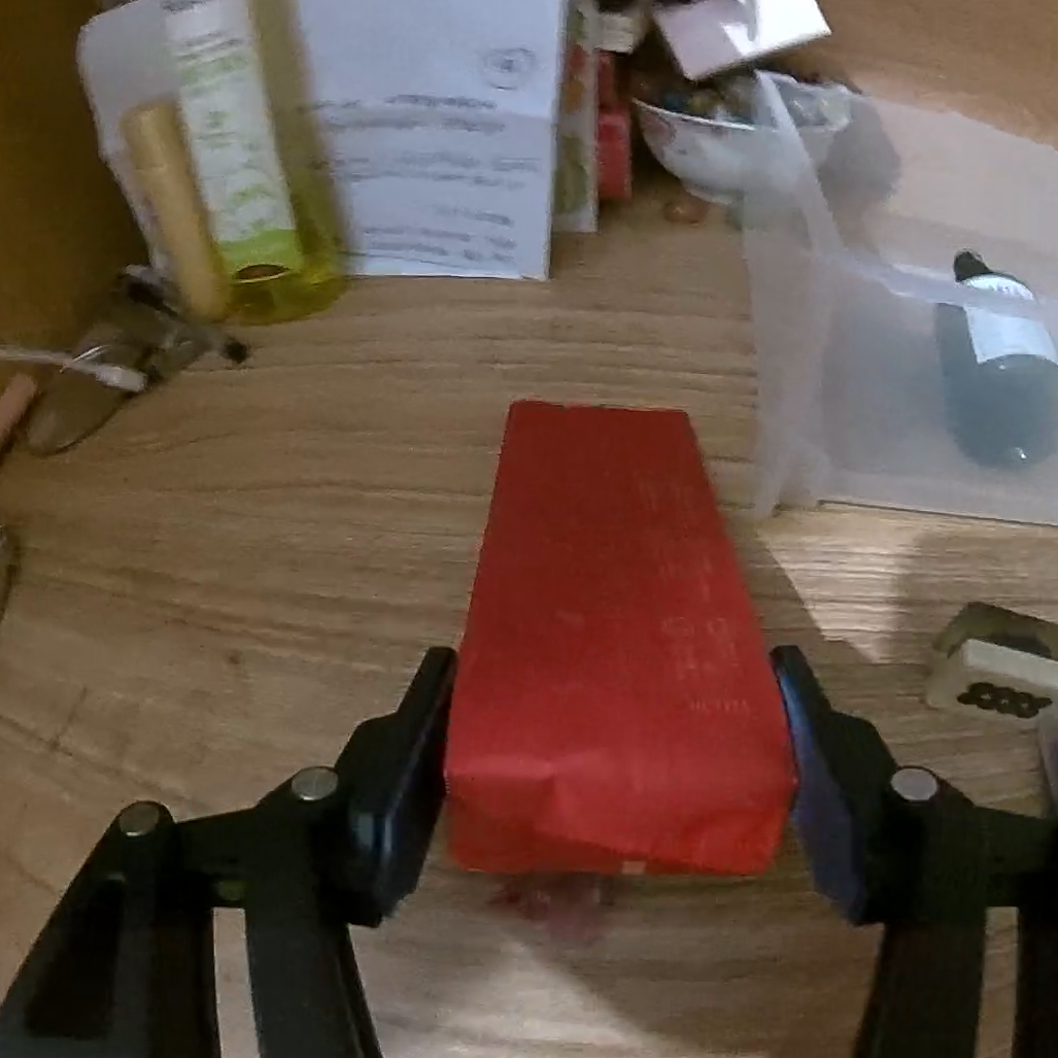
A gripper closing on the red box needs an opening of about five centimetres.
In this image, the depth of the dark bottle is roughly twelve centimetres.
